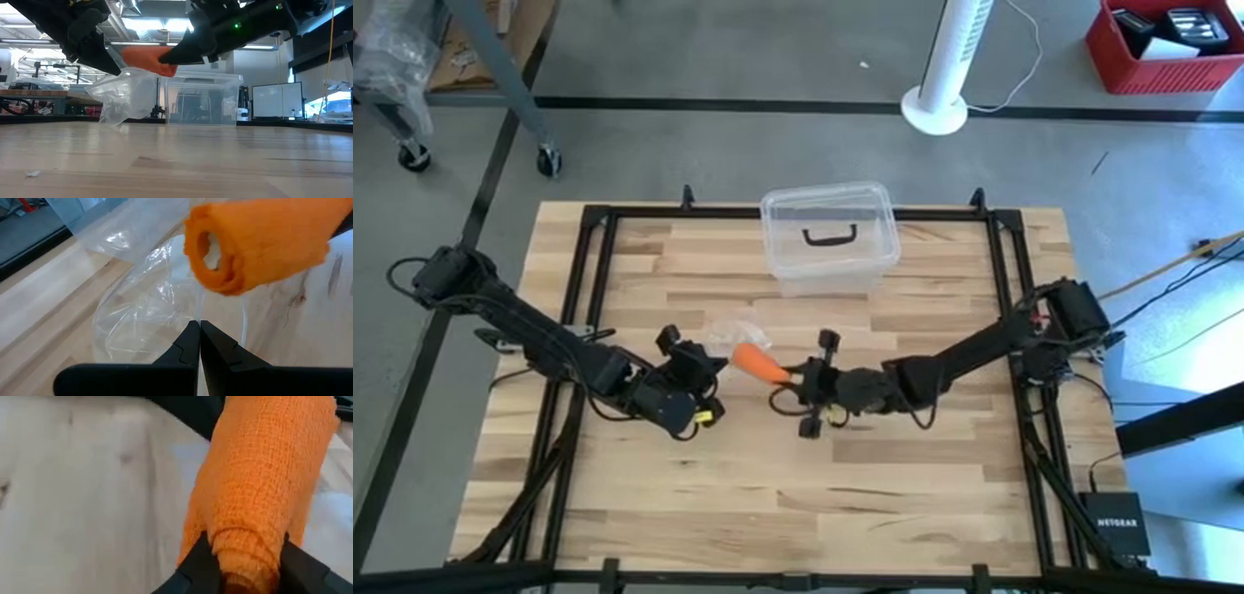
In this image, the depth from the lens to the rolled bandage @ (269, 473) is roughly 91 millimeters.
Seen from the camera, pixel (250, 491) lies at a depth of 87 millimeters.
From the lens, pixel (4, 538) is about 252 millimeters away.
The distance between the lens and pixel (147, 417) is 431 millimeters.
